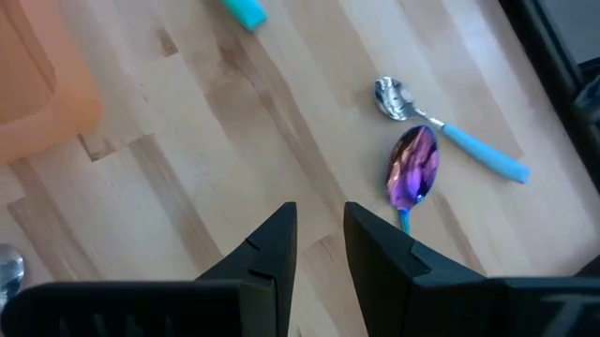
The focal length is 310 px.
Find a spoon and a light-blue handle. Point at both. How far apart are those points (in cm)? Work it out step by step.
Spoon: pixel (395, 101), depth ≈ 24.3 cm
Light-blue handle: pixel (501, 164), depth ≈ 25.6 cm
Gap in the image plane ≈ 10.7 cm
Depth gap = 25.6 − 24.3 = 1.3 cm
Straight-line distance = √(gap in the image plane² + depth gap²) = √(10.7² + 1.3²) = 10.8 cm
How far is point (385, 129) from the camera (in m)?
0.25
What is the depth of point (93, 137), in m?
0.21
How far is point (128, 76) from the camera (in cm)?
21.5
